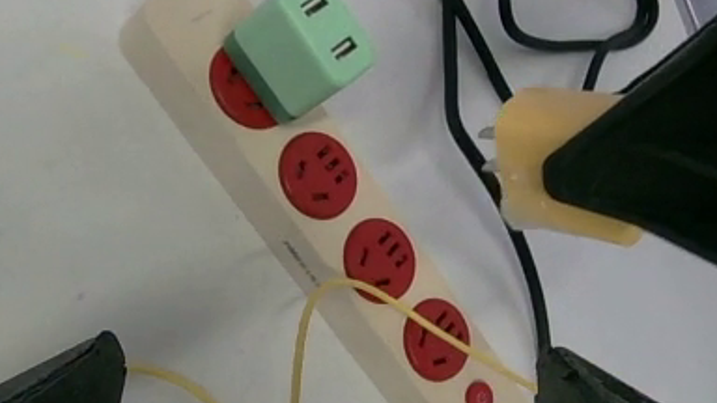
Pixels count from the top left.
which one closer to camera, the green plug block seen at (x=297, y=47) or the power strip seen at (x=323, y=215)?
the green plug block
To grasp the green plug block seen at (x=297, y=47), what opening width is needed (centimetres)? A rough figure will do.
approximately 5cm
